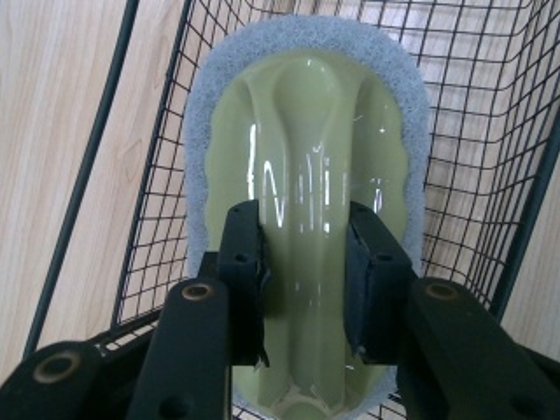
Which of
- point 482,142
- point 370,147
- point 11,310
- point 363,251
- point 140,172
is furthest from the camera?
point 11,310

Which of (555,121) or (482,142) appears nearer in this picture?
(555,121)

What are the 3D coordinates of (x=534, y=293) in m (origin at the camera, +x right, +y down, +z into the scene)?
(0.121, 0.040, 0.187)

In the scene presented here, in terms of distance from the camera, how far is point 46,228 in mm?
295

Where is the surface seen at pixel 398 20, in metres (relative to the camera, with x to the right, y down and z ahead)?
(0.064, -0.103, 0.208)

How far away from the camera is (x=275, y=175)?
9.1 centimetres

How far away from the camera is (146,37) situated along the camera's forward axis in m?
0.263

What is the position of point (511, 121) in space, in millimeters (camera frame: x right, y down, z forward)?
(112, -43, 189)

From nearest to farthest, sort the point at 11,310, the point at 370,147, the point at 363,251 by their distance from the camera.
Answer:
the point at 363,251, the point at 370,147, the point at 11,310

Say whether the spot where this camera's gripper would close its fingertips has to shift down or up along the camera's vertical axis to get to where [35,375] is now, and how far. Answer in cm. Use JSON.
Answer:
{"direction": "down", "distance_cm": 1.6}

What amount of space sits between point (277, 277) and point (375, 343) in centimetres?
2.6

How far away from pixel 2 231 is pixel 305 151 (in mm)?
332

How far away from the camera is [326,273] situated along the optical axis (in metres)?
0.091

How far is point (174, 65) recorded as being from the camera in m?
0.165

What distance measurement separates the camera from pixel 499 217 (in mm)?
190

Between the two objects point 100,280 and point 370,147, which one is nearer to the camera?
point 370,147

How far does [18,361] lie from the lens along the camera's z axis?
0.306m

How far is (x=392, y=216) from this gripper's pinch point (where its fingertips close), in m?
0.032

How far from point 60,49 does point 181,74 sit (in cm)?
12.0

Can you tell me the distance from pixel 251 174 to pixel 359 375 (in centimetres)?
5.9

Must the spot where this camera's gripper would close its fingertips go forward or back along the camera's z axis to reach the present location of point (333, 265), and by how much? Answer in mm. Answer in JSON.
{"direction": "back", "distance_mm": 23}

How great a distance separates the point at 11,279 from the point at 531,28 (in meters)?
0.397

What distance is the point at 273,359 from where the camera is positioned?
0.304ft

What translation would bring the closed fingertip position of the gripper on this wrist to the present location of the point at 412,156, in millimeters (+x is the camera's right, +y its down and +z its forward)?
(40, -25, 12)

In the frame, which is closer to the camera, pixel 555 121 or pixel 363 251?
pixel 363 251

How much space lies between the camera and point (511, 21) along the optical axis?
0.191m

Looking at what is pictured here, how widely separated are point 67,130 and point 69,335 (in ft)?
0.525
